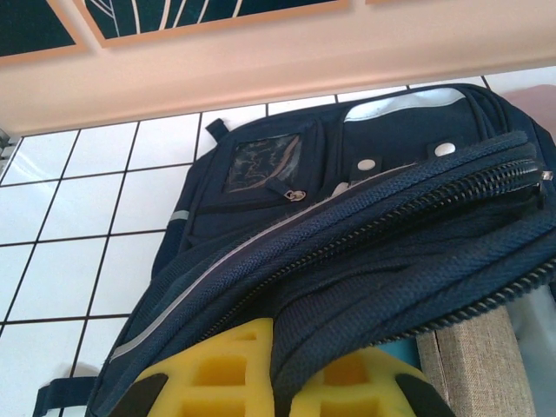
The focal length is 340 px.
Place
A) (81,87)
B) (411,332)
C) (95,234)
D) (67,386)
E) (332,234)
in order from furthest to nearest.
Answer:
(81,87), (95,234), (67,386), (332,234), (411,332)

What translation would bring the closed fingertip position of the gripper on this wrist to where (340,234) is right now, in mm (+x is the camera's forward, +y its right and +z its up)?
(-12, 14, 28)

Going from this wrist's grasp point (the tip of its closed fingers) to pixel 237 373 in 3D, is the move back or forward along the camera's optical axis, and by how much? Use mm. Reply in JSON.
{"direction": "back", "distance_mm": 23}

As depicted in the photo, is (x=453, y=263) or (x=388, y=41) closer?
(x=453, y=263)

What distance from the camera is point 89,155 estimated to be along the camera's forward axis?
50.2 centimetres

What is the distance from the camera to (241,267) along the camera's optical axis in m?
0.086

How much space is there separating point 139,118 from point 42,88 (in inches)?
5.69

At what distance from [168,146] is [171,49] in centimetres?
12.9

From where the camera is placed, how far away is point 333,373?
6.7 centimetres

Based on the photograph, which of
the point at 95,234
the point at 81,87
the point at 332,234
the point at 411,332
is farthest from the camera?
the point at 81,87

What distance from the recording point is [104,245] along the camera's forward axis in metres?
0.414

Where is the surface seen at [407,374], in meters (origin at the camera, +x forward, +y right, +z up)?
(0.063, 0.024, -0.031)

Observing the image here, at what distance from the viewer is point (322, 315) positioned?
0.223 feet

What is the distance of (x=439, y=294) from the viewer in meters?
0.060

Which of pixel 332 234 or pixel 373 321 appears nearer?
pixel 373 321

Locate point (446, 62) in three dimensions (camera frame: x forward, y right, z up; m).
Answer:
(0.475, 0.237, 0.207)

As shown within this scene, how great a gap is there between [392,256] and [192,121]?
476 mm

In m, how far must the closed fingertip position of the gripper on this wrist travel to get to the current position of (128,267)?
0.346

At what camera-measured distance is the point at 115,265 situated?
397mm

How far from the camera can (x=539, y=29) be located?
1.445 feet

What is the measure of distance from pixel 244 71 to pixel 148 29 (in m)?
0.135

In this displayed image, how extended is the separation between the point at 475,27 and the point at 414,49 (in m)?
0.075

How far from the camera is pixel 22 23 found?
1.415ft

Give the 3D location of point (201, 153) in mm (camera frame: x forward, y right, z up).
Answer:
(469, -101, 78)

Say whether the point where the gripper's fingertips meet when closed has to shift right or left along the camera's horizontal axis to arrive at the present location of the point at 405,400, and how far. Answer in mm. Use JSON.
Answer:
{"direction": "right", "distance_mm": 20}

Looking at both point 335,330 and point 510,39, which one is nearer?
point 335,330

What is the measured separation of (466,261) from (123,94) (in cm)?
55.9
